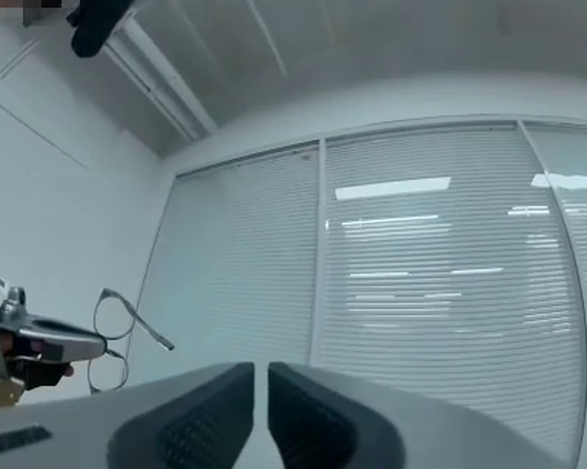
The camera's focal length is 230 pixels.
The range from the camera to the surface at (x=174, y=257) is 1.22 m.
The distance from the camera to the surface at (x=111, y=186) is 1.28 m.
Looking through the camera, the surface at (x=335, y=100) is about 1.35 m away.
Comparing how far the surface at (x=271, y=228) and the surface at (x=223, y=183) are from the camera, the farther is the surface at (x=223, y=183).
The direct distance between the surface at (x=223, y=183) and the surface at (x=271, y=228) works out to 0.49 m.
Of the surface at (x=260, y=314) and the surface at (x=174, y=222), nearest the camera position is the surface at (x=260, y=314).
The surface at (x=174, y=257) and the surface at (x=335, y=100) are 1.36 m apart.
